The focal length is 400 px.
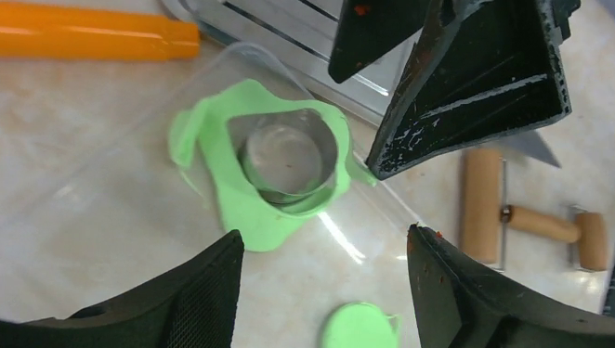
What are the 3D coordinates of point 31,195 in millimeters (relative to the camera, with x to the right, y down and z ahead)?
(-172, 13, 258)

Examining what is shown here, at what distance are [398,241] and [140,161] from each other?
213 millimetres

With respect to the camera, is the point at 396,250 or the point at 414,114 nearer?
the point at 414,114

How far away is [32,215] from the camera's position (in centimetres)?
25.6

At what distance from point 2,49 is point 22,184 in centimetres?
8.2

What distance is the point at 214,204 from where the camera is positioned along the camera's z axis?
0.971ft

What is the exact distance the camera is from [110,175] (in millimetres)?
277

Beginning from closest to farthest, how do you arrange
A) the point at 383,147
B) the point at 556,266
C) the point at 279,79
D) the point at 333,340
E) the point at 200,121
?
the point at 383,147
the point at 200,121
the point at 333,340
the point at 279,79
the point at 556,266

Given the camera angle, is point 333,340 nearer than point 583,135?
Yes

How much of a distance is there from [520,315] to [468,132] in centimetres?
10.9

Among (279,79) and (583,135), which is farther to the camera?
(583,135)

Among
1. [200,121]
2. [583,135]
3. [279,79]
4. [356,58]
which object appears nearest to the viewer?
[356,58]

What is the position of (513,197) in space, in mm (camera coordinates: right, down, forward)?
(214, 24, 404)

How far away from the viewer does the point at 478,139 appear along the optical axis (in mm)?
161

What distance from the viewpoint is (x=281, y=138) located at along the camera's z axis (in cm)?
32.7

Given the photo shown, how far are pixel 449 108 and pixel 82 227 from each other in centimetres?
23.5

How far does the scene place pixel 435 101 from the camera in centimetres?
15.2

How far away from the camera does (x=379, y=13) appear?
0.705 ft

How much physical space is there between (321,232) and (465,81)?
7.73 inches

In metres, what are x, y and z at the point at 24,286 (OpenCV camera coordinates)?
(-0.168, 0.067, 0.245)

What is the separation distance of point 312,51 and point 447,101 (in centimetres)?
22.7

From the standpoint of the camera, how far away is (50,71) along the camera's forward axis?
0.280m

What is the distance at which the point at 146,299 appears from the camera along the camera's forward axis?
0.082 meters
